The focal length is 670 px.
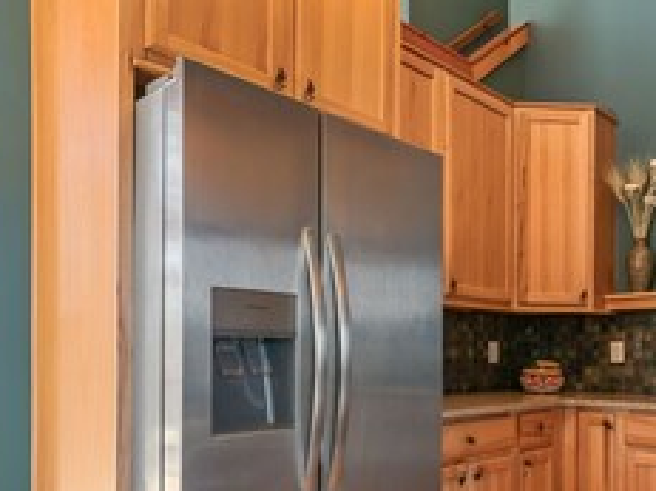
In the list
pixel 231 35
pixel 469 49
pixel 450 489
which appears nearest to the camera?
pixel 231 35

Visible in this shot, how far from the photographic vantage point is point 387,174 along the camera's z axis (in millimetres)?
2074

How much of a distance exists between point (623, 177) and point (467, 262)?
1119 millimetres

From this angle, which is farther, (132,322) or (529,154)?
(529,154)

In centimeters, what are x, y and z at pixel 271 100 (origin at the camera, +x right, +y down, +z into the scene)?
(-12, -34, 180)

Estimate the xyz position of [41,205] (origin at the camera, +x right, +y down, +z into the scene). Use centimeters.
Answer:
(-82, -9, 216)

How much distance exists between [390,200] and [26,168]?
1092 millimetres

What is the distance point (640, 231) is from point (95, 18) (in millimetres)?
2723

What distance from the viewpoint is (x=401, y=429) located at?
1.99m

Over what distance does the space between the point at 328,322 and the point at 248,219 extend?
0.33 m

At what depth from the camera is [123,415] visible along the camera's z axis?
5.43 feet

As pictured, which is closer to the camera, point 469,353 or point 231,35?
point 231,35

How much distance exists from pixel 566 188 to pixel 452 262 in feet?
2.74

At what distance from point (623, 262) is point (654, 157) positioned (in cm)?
57

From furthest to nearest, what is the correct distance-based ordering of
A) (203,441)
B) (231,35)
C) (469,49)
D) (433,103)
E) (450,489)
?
(469,49) > (433,103) > (450,489) > (231,35) > (203,441)

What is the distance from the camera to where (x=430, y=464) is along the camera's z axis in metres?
2.05

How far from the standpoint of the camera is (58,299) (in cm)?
202

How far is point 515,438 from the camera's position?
2747 mm

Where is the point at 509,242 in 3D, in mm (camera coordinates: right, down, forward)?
(953, 2, 3401)

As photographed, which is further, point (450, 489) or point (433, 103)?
point (433, 103)

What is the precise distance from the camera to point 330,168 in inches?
75.6

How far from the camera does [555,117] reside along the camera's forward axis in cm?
356

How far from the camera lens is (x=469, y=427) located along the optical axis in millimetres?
2557
